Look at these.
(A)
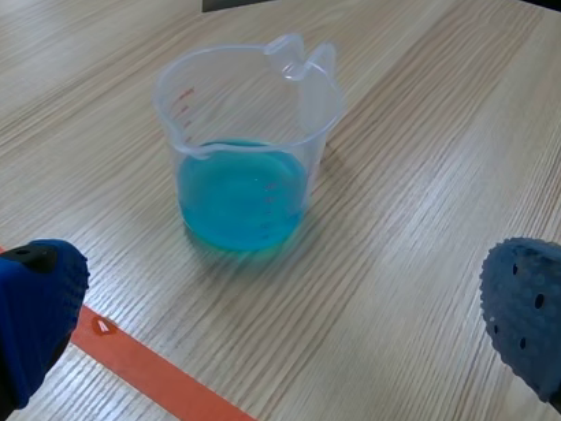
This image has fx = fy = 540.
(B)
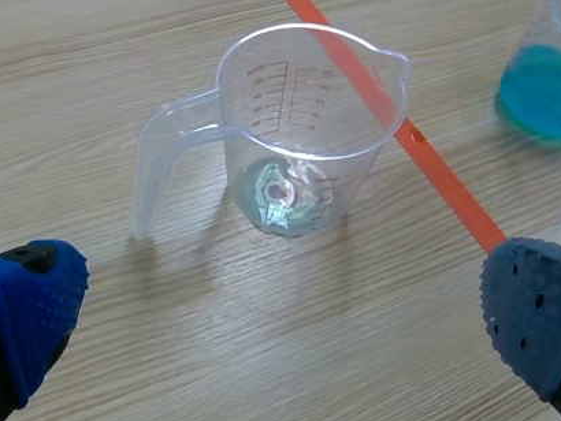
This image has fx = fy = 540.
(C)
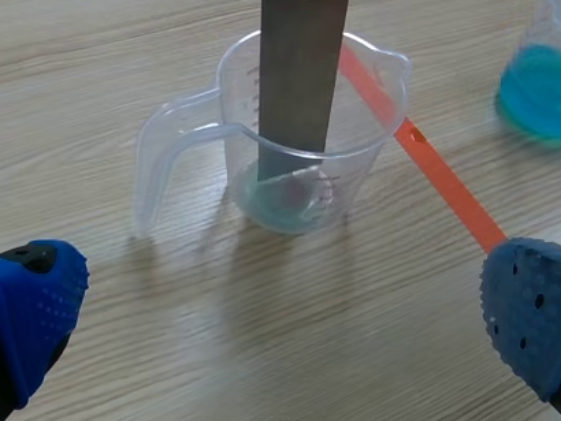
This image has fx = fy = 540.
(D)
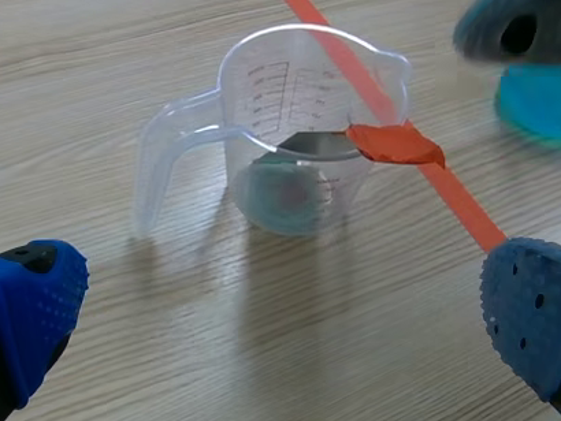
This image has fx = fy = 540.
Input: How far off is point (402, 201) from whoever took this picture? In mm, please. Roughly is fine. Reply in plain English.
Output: 346 mm.
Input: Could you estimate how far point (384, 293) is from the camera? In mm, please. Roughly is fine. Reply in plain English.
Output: Somewhere near 306 mm.
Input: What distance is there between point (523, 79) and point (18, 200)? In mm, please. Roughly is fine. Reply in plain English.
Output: About 336 mm.
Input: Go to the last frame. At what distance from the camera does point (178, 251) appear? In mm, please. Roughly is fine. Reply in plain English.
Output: 301 mm from the camera.
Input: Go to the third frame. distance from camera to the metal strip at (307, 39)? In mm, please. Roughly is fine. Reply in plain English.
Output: Roughly 233 mm.
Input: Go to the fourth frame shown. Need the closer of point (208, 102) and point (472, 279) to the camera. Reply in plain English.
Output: Going with point (208, 102).
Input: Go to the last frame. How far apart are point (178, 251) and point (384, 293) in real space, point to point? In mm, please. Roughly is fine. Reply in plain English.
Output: Around 119 mm.
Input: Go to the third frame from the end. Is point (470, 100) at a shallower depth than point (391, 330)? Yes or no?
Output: No
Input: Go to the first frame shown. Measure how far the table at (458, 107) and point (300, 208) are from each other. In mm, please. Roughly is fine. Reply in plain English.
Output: My estimate is 194 mm.
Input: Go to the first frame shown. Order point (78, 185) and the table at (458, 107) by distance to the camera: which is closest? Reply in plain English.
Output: Point (78, 185) is closest.
